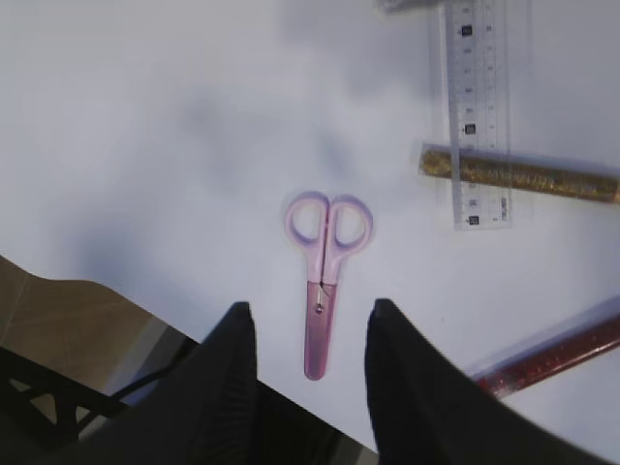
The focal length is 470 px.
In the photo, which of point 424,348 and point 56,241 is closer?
point 424,348

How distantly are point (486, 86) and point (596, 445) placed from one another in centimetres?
22.3

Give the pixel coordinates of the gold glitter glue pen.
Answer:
(518,174)

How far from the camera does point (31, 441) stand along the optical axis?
38.7cm

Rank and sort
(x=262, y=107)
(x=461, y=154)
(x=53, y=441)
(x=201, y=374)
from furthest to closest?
1. (x=53, y=441)
2. (x=262, y=107)
3. (x=461, y=154)
4. (x=201, y=374)

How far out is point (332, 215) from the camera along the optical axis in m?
0.290

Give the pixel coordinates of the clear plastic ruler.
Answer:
(473,111)

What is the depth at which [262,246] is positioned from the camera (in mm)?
307

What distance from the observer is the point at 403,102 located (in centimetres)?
27.0

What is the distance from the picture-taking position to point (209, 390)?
0.257ft

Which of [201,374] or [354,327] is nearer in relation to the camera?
[201,374]

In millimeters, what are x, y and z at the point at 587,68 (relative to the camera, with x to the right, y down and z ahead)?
(142, -75, 247)

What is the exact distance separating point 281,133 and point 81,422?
337 mm

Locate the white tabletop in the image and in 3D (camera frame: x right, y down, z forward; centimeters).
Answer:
(146, 146), at (-10.8, -4.4, 31.1)

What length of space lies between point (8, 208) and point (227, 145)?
0.176 m

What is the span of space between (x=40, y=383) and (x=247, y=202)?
0.266m

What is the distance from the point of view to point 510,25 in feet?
0.822

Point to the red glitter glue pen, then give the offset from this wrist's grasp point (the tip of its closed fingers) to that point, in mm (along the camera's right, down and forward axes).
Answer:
[552, 353], offset (137, 53, 151)

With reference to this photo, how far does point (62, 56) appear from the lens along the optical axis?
0.311 metres

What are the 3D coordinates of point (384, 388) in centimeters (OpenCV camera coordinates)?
(1.5, 3.6, 10.0)

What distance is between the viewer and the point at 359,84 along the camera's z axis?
0.273 m
